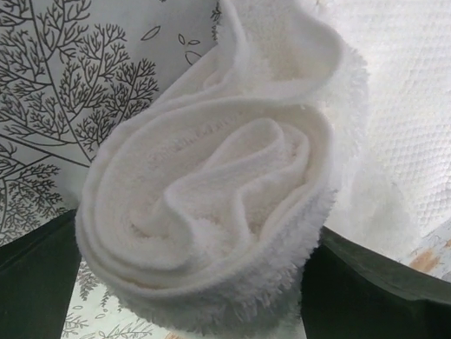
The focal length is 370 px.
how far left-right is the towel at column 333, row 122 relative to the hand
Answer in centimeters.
right: 4cm

